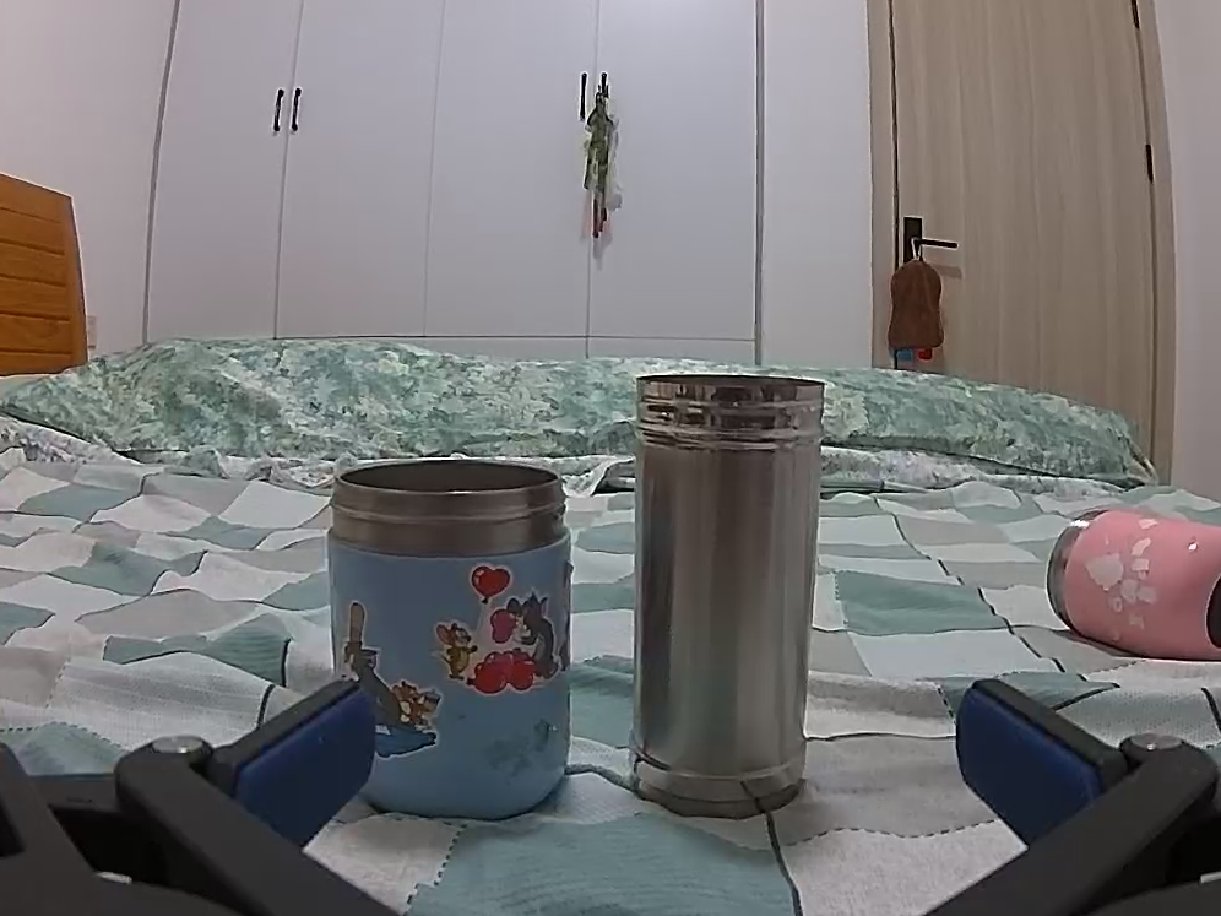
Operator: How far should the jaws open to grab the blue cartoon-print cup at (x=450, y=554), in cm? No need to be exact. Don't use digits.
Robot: Eight centimetres.
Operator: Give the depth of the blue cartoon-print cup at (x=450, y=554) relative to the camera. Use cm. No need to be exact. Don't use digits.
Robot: Twenty-seven centimetres.
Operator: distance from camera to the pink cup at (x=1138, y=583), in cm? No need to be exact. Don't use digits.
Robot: Forty-five centimetres.
